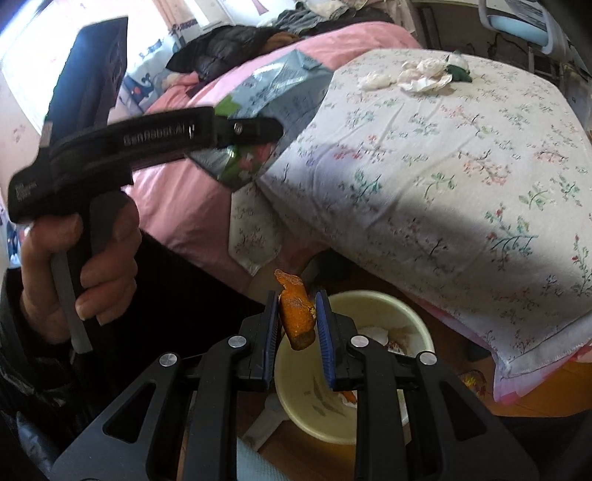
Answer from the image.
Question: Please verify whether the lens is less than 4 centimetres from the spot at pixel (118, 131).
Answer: No.

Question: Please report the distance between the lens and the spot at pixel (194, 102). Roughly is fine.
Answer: 59 centimetres.

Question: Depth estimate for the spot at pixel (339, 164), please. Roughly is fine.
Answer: 20 centimetres.

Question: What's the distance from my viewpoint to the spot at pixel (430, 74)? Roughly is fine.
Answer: 21 centimetres.

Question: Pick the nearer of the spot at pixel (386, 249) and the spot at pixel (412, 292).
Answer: The spot at pixel (386, 249).

